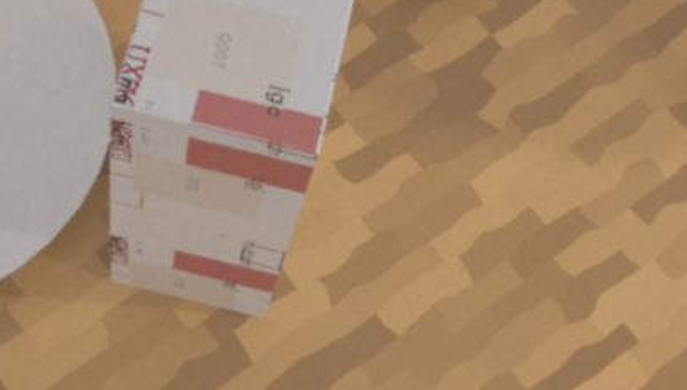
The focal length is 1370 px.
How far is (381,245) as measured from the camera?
1.896 ft

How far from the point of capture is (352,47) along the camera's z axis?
61.2 cm

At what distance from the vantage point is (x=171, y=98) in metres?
0.41

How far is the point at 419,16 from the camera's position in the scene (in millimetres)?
623

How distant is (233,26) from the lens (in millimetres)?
420

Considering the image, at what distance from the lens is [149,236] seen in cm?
49.9

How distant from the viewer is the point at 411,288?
57.3 cm
